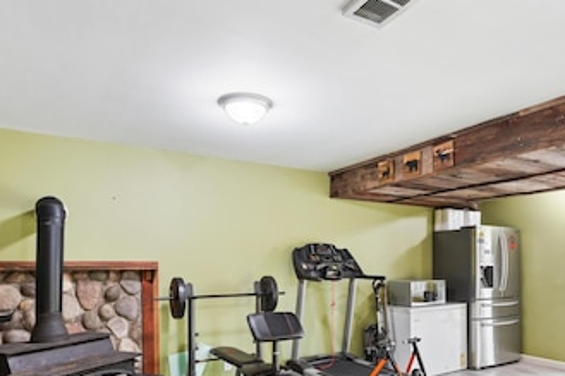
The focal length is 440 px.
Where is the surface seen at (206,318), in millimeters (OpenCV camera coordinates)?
(-773, 1405, 4554)

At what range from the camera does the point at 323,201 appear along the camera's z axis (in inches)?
213

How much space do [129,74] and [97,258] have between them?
2.00 metres

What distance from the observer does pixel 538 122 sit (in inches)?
122

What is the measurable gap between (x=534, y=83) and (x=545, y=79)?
0.06 meters

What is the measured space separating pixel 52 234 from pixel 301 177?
2.73 m

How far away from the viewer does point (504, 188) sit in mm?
4660

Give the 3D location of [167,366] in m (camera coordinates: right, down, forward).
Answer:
(-1.12, 1.80, 4.26)

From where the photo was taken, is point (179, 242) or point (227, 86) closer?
point (227, 86)

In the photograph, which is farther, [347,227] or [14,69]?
[347,227]

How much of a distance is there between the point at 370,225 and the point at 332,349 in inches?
66.6

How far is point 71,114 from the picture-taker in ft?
12.0

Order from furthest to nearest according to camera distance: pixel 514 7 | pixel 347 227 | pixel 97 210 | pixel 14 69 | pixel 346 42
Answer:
pixel 347 227 → pixel 97 210 → pixel 14 69 → pixel 346 42 → pixel 514 7

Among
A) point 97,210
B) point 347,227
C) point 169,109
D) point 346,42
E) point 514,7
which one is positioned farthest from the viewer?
point 347,227

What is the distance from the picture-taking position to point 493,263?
5.59m

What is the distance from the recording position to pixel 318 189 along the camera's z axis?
5398 millimetres

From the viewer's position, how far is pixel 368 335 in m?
5.29

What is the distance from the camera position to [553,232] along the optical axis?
18.1 ft

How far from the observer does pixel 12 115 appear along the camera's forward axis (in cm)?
375

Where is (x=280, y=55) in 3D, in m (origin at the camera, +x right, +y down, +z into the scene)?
(0.01, -0.70, 2.58)

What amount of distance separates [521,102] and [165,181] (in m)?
3.28

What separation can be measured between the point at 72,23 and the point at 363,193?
346 centimetres
